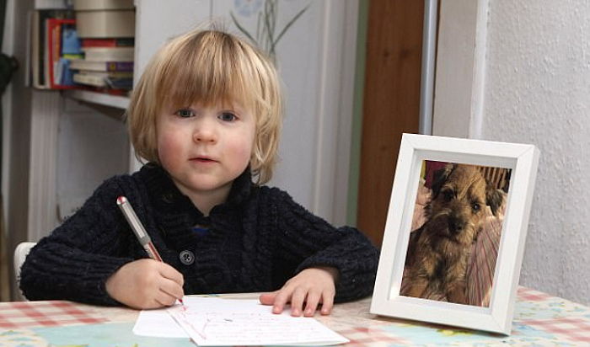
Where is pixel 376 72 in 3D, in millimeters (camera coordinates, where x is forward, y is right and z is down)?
(2383, 209, -259)

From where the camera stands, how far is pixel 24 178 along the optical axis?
300 centimetres

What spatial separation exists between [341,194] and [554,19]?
1.01 metres

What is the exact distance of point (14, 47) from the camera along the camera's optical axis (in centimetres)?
313

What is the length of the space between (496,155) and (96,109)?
6.78 ft

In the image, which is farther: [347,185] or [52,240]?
[347,185]

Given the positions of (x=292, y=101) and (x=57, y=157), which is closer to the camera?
(x=292, y=101)

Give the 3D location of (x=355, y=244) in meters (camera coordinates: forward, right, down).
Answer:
(1.28, 0.08, 0.10)

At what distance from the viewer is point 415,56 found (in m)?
2.25

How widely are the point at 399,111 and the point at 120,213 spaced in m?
1.14

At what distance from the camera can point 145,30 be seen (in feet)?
7.00

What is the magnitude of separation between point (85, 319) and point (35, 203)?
6.32 feet

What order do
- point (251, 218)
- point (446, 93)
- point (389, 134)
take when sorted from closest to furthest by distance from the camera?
point (251, 218) < point (446, 93) < point (389, 134)

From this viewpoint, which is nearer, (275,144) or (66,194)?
(275,144)

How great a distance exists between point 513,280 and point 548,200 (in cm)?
60

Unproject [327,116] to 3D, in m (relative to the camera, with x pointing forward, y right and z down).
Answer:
(2.45, 0.09, -0.15)

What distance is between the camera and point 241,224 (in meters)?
1.41

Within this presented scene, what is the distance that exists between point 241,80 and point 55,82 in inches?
59.5

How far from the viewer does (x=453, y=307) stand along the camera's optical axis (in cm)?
106

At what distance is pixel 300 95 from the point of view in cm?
241

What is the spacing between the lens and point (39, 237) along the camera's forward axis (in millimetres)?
2883

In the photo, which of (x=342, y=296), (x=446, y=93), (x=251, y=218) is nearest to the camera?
(x=342, y=296)

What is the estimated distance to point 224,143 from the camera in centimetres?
134
